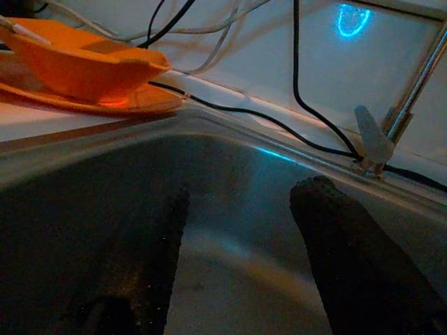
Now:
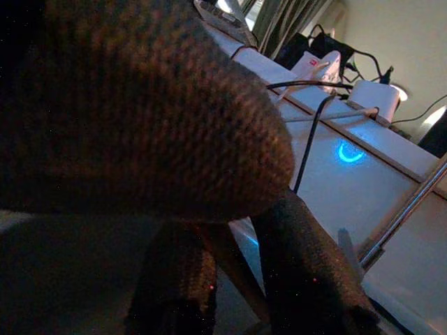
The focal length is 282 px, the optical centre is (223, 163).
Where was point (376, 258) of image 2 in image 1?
[405, 125]
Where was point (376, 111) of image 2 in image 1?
out of view
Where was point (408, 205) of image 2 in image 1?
[433, 52]
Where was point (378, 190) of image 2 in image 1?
[394, 48]
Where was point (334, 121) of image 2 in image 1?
out of view
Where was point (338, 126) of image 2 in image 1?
out of view
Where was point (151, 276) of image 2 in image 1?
on the gripper
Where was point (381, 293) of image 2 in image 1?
[418, 161]
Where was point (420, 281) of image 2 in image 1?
out of view
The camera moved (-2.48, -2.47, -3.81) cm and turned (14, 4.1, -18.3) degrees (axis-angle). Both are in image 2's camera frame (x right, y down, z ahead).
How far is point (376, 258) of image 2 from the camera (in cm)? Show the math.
In image 1: (405, 125)
Lens distortion: small
With the camera's turn undone = (405, 125) rotated by (-14, -4.1, 18.3) degrees = (373, 248)
Disparity in y = 248 - 258 = -10 px
Pixels from centre = 248 - 163 = 85 px
Depth = (focal length × move down - pixels from centre × move ahead) / disparity = (282 × (-2.47) - 85 × (-3.81)) / (-10) = (-696.54 - (-323.85)) / (-10) = -372.69 / (-10) = 37.3 cm
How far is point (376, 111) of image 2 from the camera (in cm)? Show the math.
In image 1: out of view, so can't triangulate
Depth ≈ 40.1 cm
